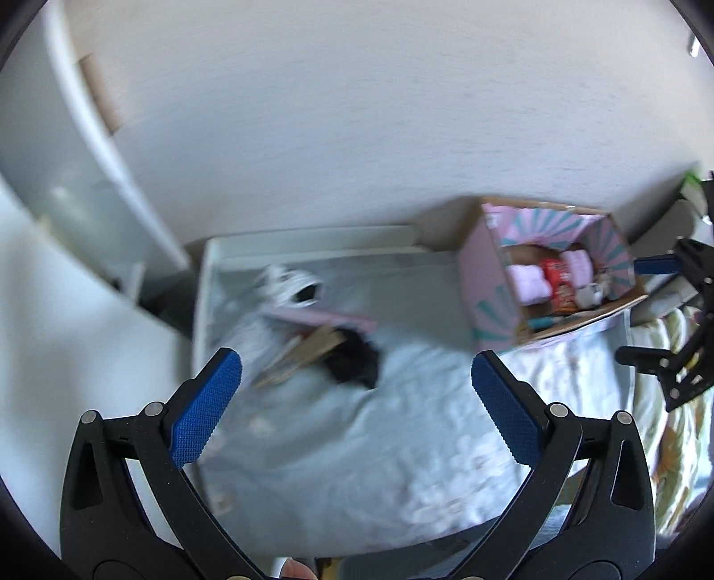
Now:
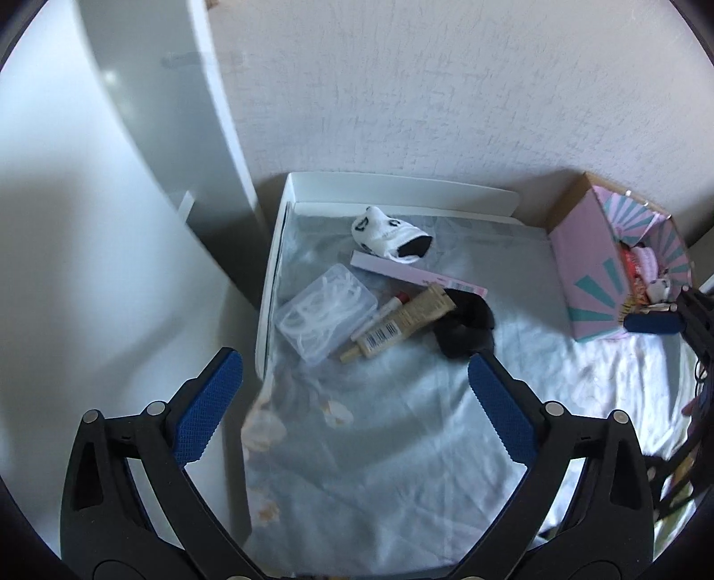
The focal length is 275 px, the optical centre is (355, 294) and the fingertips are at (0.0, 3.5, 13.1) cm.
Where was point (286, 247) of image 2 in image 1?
[215, 299]
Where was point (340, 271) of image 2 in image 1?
[251, 319]
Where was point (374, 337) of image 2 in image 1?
[282, 368]
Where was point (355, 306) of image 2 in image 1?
[266, 345]
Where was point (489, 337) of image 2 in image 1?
[372, 366]
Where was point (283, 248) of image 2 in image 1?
[212, 300]
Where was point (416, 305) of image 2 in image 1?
[311, 342]
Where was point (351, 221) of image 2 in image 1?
[254, 279]
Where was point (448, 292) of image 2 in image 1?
[335, 330]
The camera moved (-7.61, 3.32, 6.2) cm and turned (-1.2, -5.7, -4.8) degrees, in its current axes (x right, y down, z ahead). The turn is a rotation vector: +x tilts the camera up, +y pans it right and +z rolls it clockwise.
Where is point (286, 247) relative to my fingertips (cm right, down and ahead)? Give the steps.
In image 1: (215, 299)
Lens distortion: too large to triangulate
Depth by eye ≈ 27.4 cm
Right of the camera ≈ -7.1 cm
Down from the camera ≈ -4.8 cm
From the fingertips = (right, down, depth) - fingertips = (-7.1, -4.8, 27.4) - (0.0, 3.5, 13.1) = (-7.1, -8.3, 14.3) cm
Between the fingers? no
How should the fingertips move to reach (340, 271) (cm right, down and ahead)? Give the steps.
In image 1: (251, 319)
Lens distortion: too large to triangulate
Depth by eye ≈ 24.5 cm
Right of the camera = (x - centre x) × depth / focal length = (340 - 355) × 24.5 / 275 = -1.3 cm
Down from the camera = (y - centre y) × depth / focal length = (271 - 294) × 24.5 / 275 = -2.0 cm
From the fingertips = (right, down, depth) - fingertips = (-1.3, -2.0, 24.5) - (0.0, 3.5, 13.1) = (-1.3, -5.5, 11.4) cm
Between the fingers? no
